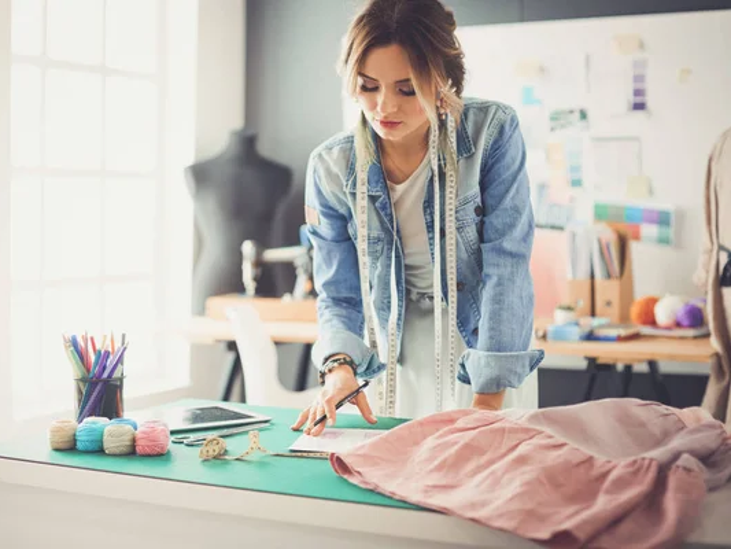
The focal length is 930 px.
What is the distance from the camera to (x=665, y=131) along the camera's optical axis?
171 inches

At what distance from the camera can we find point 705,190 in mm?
3886

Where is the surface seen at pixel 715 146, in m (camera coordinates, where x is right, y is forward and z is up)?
(1.43, 3.82, 0.53)

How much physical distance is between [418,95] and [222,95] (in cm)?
322

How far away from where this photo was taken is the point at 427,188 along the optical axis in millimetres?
2211

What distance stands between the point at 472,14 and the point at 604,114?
2.74 feet

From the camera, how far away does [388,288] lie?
2312 millimetres

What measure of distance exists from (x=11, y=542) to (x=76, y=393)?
343 millimetres

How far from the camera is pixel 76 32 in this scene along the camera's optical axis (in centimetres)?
413

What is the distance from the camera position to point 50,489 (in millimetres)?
1667

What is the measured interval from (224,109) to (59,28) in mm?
1143

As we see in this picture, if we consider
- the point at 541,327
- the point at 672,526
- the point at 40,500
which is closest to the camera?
the point at 672,526

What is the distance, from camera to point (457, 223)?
2.16m

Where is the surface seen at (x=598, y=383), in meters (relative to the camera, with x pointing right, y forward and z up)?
(1.13, 4.50, -0.53)

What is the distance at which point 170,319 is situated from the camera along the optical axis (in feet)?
15.1

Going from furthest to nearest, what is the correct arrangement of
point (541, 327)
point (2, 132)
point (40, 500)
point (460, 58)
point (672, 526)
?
point (541, 327), point (2, 132), point (460, 58), point (40, 500), point (672, 526)

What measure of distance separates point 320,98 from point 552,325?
194 centimetres

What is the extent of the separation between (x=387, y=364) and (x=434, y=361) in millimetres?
120

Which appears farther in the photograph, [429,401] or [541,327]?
[541,327]

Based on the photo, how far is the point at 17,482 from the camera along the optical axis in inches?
66.3

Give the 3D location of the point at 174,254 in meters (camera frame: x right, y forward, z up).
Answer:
(-0.99, 4.82, 0.10)

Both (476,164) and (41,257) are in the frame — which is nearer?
(476,164)

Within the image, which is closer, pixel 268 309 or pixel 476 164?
pixel 476 164
